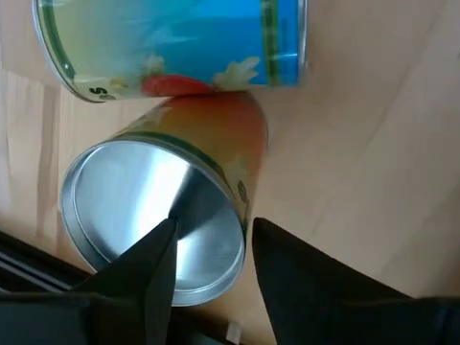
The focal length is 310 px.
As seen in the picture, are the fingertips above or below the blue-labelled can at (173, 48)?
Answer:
below
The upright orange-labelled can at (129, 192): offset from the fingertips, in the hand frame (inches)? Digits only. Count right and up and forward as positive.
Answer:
(-1.1, 0.6, -0.1)
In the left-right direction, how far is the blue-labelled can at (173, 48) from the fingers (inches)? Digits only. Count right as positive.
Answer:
-0.5
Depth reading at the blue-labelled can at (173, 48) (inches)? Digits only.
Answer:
4.2
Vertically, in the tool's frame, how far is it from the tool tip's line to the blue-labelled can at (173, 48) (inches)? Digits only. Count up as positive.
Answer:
2.4
